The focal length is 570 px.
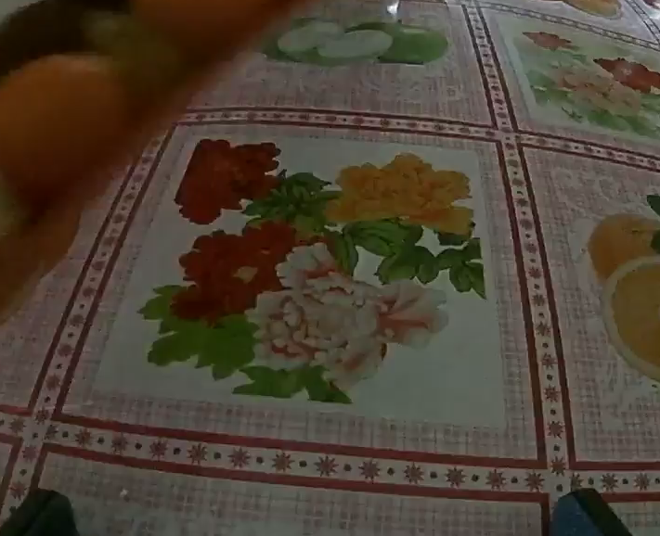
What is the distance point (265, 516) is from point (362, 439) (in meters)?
0.027

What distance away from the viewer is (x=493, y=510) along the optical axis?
108 mm

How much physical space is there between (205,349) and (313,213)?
0.053m

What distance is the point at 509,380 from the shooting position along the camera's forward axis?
0.129 m

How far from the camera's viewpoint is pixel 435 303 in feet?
0.470

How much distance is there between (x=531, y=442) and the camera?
0.118 meters

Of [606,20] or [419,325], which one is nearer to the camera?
[419,325]

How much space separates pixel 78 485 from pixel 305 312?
6.8 centimetres

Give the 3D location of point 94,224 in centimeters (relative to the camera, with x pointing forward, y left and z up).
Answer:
(16.0, 7.0, 1.4)

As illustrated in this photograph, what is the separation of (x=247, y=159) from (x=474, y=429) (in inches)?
4.30

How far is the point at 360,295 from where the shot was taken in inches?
5.68

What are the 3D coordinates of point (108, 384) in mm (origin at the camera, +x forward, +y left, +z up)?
(126, 52, -27)

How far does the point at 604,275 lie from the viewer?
0.152 metres

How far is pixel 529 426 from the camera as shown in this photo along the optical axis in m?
0.121

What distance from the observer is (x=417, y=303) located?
143mm

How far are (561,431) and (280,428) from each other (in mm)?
65

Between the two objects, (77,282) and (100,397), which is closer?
(100,397)

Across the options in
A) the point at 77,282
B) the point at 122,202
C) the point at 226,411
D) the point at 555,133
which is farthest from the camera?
the point at 555,133

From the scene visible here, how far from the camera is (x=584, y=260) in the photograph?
0.156 meters

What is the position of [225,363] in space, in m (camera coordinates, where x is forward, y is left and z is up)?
(0.130, 0.024, -0.022)

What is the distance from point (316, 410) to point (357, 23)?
192 mm

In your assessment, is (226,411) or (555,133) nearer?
(226,411)

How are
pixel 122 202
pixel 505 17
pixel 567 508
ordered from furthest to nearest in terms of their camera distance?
1. pixel 505 17
2. pixel 122 202
3. pixel 567 508
